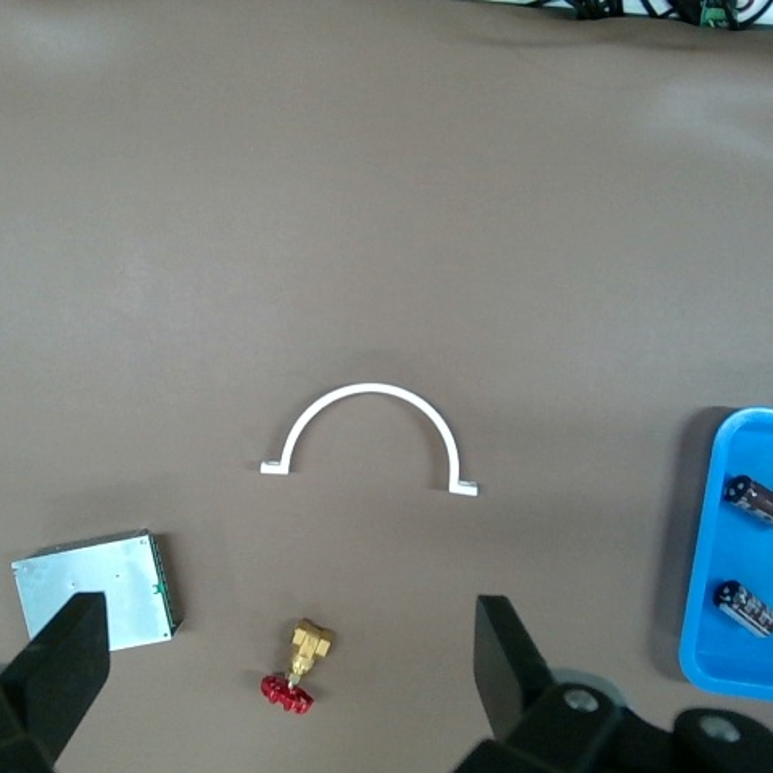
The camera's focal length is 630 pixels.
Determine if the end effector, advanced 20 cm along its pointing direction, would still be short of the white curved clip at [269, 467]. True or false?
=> true
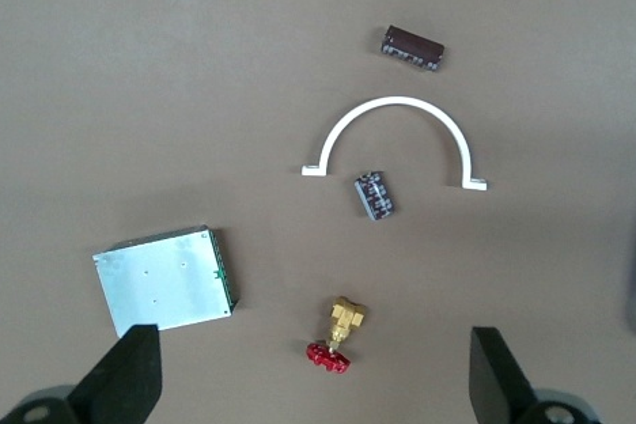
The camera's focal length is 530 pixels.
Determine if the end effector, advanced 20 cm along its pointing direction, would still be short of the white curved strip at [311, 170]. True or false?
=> true
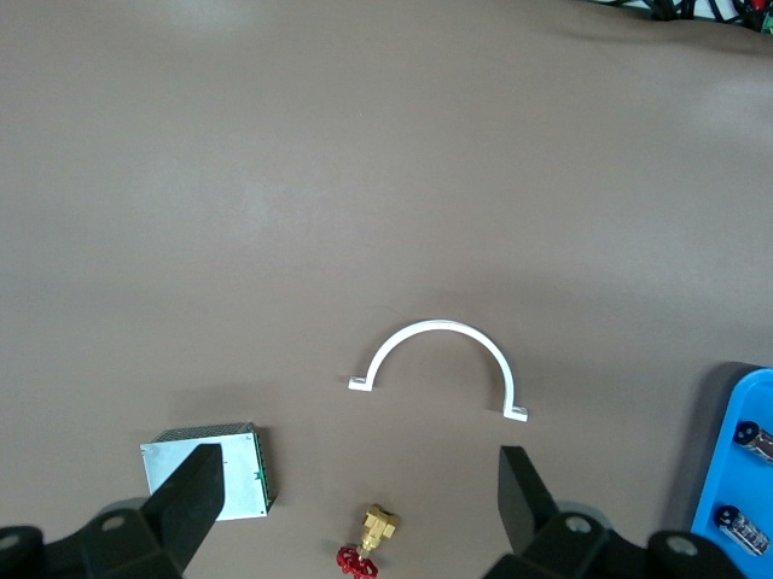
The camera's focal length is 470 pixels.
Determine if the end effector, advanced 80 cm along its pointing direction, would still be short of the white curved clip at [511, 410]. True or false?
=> false
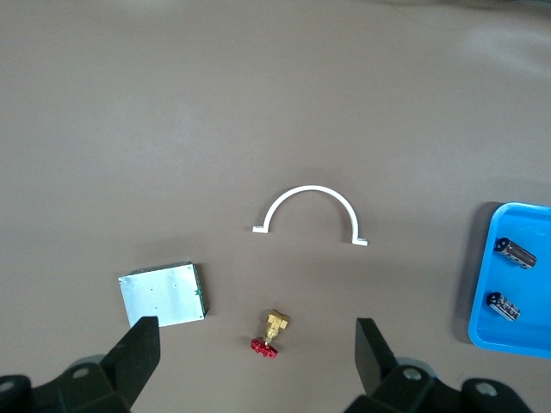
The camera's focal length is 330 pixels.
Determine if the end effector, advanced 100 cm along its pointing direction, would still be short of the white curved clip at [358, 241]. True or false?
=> false
